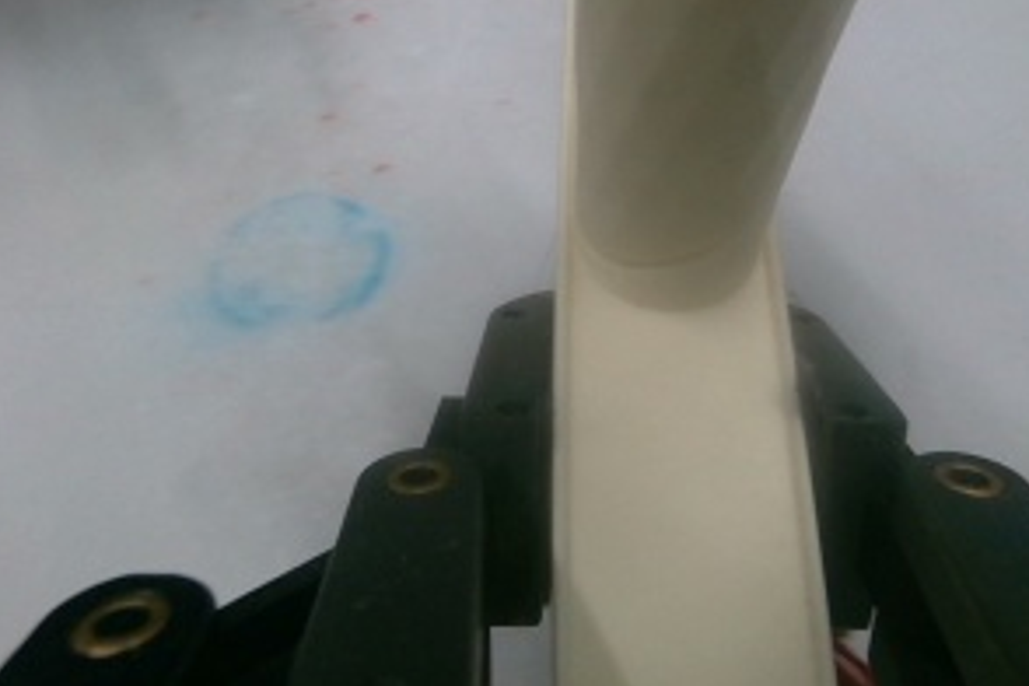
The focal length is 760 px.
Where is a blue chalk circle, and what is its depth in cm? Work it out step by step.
Pixel: (302, 260)
Opposite edges: (212, 268), (389, 248)
Size in pixels = √((389 − 212)² + (268 − 248)²) = 178 px
True size ≈ 4.8 cm
Distance = focal length × true size / size in pixels = 760 × 4.8 / 178 = 20.5 cm
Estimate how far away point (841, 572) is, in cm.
8.0
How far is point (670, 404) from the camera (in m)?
0.087
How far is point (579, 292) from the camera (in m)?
0.096
